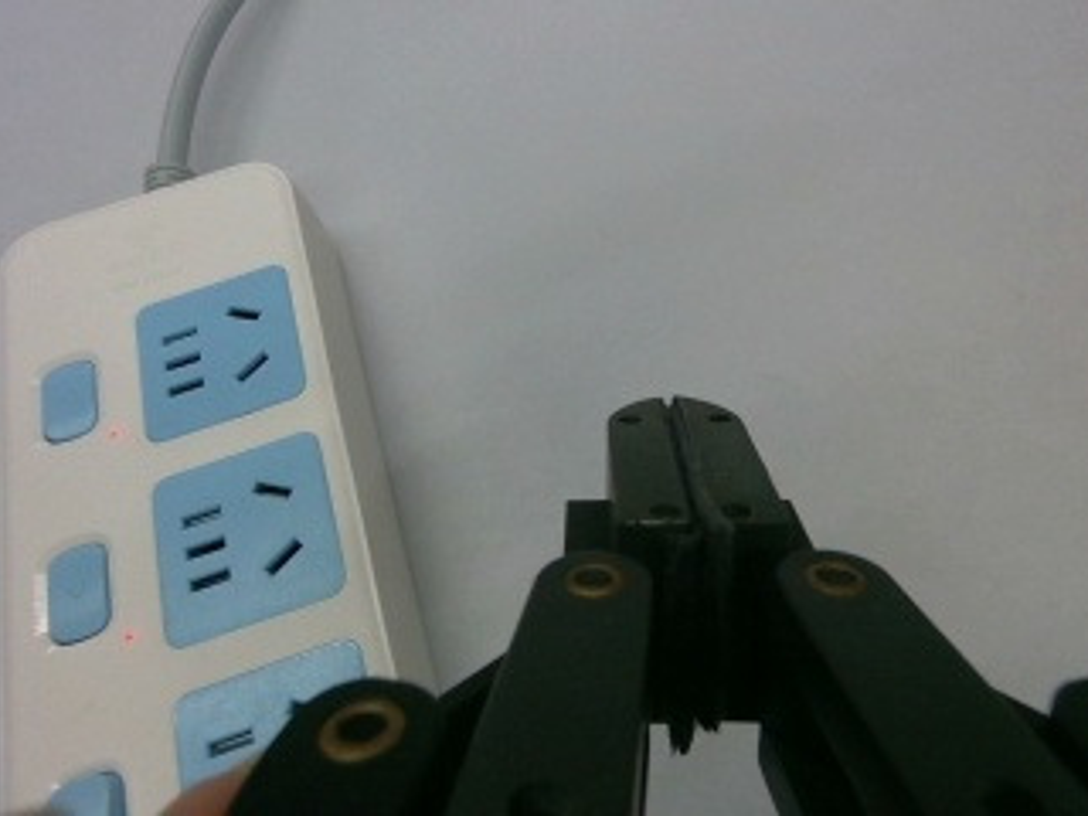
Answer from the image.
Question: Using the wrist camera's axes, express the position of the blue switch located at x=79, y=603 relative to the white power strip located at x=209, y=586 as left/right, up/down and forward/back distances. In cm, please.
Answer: 2.5 cm to the left; 0.3 cm down; 0.1 cm forward

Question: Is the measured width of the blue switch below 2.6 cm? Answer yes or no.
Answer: Yes

